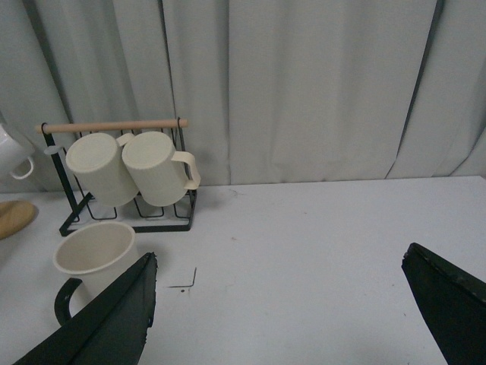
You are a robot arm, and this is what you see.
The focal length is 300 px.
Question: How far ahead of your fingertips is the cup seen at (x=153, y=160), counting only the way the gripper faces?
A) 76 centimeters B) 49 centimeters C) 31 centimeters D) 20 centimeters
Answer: C

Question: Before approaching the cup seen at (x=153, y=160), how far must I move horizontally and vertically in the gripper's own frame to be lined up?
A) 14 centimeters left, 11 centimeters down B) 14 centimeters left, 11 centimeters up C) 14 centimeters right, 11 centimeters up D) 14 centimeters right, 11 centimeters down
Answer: A

